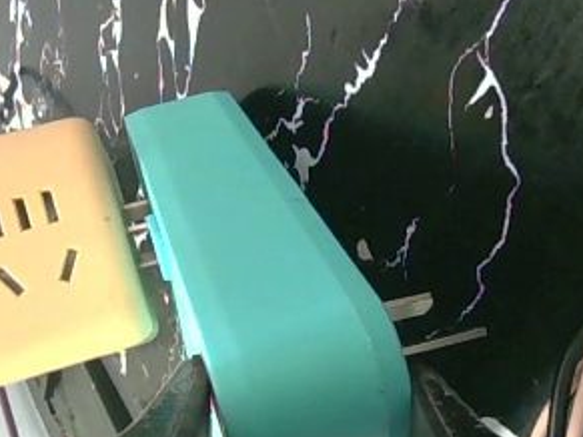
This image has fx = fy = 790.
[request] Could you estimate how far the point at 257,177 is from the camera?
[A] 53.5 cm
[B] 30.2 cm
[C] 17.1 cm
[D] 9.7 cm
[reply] [C]
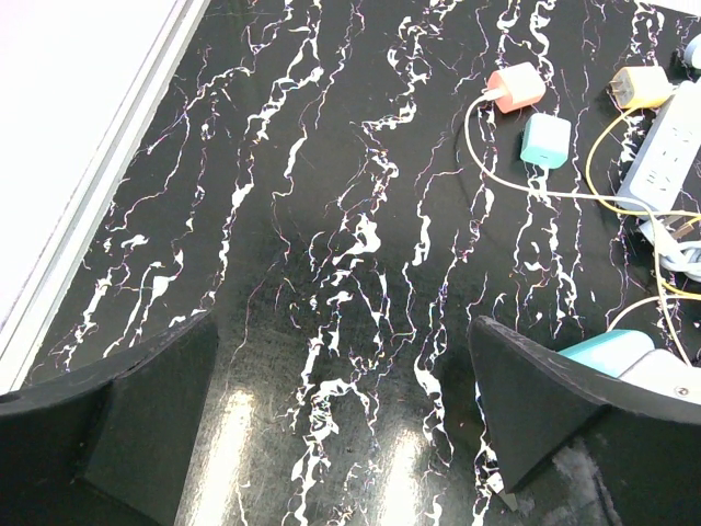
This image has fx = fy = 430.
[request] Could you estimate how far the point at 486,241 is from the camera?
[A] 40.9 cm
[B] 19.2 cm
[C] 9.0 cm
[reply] [A]
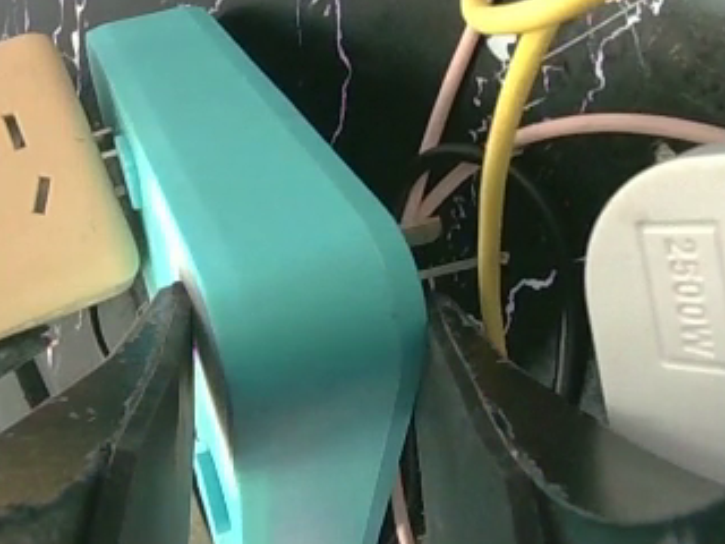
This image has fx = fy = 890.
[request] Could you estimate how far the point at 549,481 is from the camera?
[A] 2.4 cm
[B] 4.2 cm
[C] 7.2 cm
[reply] [C]
